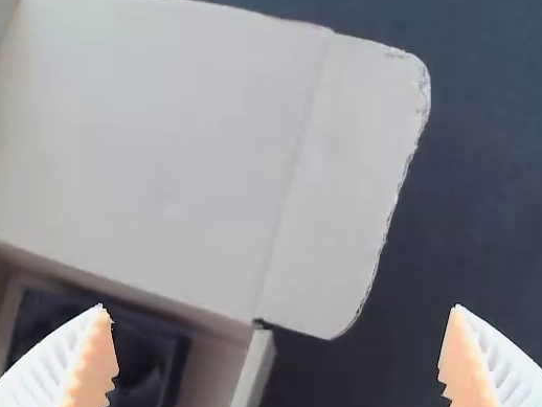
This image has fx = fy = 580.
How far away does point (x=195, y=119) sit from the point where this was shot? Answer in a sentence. Relative to the camera, point (x=195, y=119) sits at a depth of 23.4 centimeters.
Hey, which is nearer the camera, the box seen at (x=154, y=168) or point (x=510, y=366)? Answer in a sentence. Comparing the box seen at (x=154, y=168) and point (x=510, y=366), the smaller distance from the camera belongs to point (x=510, y=366).
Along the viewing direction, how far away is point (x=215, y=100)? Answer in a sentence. From where the picture was taken, point (x=215, y=100) is about 23.5 centimeters away.
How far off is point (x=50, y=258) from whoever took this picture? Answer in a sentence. Point (x=50, y=258) is at a depth of 23.3 centimeters.
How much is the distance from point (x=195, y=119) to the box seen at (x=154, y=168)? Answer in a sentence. The box seen at (x=154, y=168) lies at a distance from point (x=195, y=119) of about 2.6 centimeters.
